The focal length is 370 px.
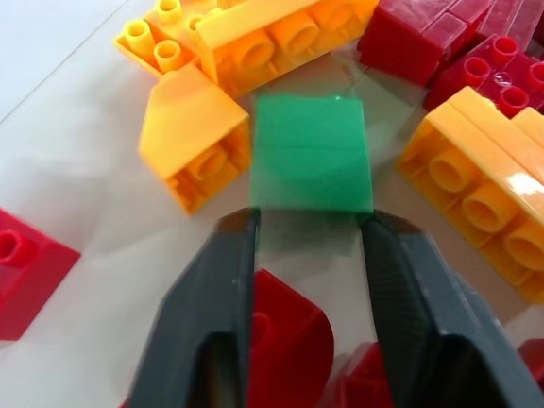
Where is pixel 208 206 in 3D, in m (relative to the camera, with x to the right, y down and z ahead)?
(-0.020, 0.001, 0.121)

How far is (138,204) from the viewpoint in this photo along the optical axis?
123mm

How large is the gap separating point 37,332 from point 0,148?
0.07 metres

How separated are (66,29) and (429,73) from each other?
149 mm

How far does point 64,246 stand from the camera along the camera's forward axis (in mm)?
108

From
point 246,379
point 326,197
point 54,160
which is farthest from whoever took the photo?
point 54,160

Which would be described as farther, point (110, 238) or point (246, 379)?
point (110, 238)

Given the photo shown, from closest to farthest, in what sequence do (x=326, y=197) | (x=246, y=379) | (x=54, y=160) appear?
1. (x=246, y=379)
2. (x=326, y=197)
3. (x=54, y=160)

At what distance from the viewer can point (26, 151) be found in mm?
135

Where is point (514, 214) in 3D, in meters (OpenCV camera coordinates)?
(0.063, 0.003, 0.094)

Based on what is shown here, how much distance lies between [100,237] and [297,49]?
0.09m

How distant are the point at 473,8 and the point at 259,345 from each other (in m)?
0.12

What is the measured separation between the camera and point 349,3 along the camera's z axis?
0.371 feet

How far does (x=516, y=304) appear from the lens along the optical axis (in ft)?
0.35

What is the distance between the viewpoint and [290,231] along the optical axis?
10.0cm

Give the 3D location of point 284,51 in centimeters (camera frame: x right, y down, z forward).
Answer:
(0.4, -4.7, 11.4)

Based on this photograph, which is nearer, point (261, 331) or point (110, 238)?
point (261, 331)

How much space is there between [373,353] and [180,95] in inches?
3.50

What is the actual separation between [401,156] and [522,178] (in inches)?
1.43

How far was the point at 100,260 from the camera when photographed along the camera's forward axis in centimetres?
11.7

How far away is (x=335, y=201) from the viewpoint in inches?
3.62

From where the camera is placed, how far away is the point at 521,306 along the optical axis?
106mm

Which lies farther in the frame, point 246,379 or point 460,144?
point 460,144
